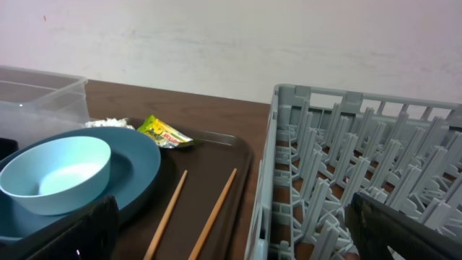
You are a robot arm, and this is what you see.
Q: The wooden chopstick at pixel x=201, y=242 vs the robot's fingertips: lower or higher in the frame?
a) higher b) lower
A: b) lower
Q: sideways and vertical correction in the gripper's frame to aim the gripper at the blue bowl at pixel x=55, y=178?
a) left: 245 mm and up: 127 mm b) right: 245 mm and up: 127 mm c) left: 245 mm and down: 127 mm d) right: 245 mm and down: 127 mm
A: c) left: 245 mm and down: 127 mm
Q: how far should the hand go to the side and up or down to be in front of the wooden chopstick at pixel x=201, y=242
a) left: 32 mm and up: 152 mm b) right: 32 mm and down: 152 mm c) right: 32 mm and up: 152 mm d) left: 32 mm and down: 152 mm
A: d) left: 32 mm and down: 152 mm
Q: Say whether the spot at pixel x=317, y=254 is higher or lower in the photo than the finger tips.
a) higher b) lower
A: b) lower
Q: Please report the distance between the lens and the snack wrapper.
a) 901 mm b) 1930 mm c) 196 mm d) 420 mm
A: d) 420 mm
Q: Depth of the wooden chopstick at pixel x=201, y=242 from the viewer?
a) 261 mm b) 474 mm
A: a) 261 mm
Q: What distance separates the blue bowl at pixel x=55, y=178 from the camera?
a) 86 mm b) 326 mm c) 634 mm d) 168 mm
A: b) 326 mm
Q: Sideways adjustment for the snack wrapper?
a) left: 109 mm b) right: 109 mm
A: a) left: 109 mm
